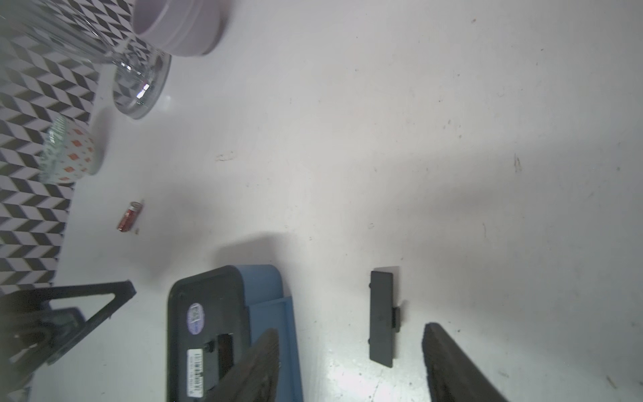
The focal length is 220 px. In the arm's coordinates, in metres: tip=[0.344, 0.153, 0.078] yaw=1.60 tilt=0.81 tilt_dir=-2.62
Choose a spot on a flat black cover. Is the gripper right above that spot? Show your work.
Flat black cover: pixel (382, 319)
Spot straight below the gripper: (372, 308)
Offset right in the image ≈ 0.006 m
Offset up in the image ≈ -0.005 m
Image right, in the arm's axes = (cos(yaw), sin(yaw)) = (cos(1.60), sin(1.60)) = (-0.029, 1.000)
Image up, in the arm's axes = (-sin(yaw), cos(yaw)) = (-1.000, -0.029)
Move = offset right · image right + offset up · image up = 0.006 · (-0.029, 1.000) + (-0.005) · (-1.000, -0.029) = (0.005, 0.006) m
Target = tip + move = (0.344, 0.153) + (0.005, 0.006) = (0.349, 0.159) m
Length of the move = √(0.005² + 0.006²) = 0.008 m
Lined up (within 0.02 m)? 0.008 < 0.02, so yes
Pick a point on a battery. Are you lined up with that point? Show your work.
Battery: pixel (130, 216)
Spot straight below the gripper: (372, 308)
Offset right in the image ≈ -0.342 m
Offset up in the image ≈ 0.084 m
Image right, in the arm's axes = (cos(yaw), sin(yaw)) = (cos(1.60), sin(1.60)) = (-0.029, 1.000)
Image up, in the arm's axes = (-sin(yaw), cos(yaw)) = (-1.000, -0.029)
Move = offset right · image right + offset up · image up = -0.342 · (-0.029, 1.000) + 0.084 · (-1.000, -0.029) = (-0.074, -0.344) m
Target = tip + move = (0.344, 0.153) + (-0.074, -0.344) = (0.270, -0.191) m
Length of the move = √((-0.074)² + (-0.344)²) = 0.352 m
Lined up (within 0.02 m)? 0.352 ≥ 0.02, so no
